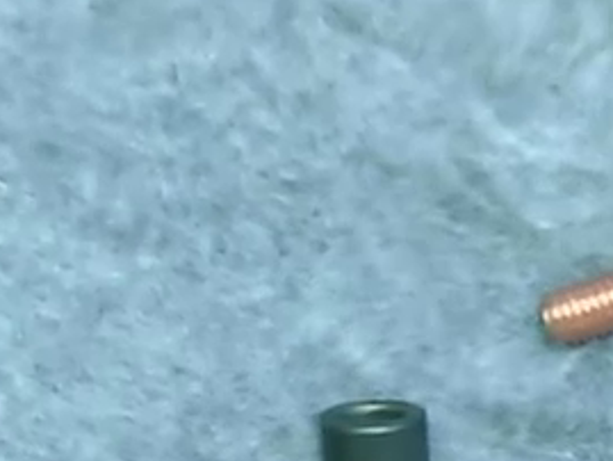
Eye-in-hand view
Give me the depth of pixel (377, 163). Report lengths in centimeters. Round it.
17

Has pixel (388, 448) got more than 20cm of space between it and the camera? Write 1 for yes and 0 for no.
0

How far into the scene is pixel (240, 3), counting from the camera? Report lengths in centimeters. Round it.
17

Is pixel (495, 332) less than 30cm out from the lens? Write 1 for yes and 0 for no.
1

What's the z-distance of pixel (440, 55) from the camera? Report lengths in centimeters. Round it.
16

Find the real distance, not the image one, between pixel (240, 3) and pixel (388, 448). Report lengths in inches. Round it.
3

